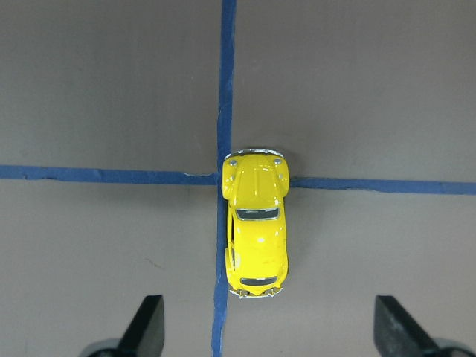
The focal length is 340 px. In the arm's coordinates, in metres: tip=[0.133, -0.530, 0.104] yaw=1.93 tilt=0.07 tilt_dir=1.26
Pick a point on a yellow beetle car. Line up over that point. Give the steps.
Yellow beetle car: pixel (255, 178)
Spot straight below the gripper: (253, 246)
Offset right in the image ~ 0.003 m
Offset up in the image ~ 0.046 m
Image right, in the arm's axes = (cos(yaw), sin(yaw)) = (cos(1.93), sin(1.93)) = (-0.352, 0.936)
Image up, in the arm's axes = (-sin(yaw), cos(yaw)) = (-0.936, -0.352)
Move = offset right * image right + offset up * image up = 0.003 * (-0.352, 0.936) + 0.046 * (-0.936, -0.352) = (-0.044, -0.013) m
Goal = tip + move = (0.133, -0.530) + (-0.044, -0.013) = (0.089, -0.543) m
Length of the move = sqrt((-0.044)**2 + (-0.013)**2) = 0.046 m
Lined up to begin with (within 0.02 m)? 0.046 >= 0.02, so no
